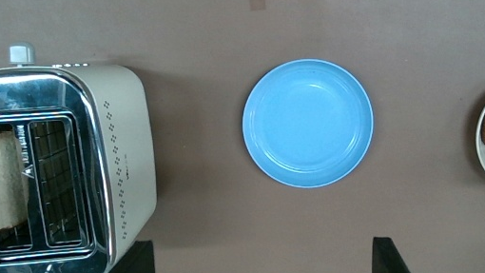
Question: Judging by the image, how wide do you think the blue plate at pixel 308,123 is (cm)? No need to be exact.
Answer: 20 cm

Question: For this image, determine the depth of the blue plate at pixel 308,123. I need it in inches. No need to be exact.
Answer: 23 in

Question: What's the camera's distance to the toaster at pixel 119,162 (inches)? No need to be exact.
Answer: 17 in

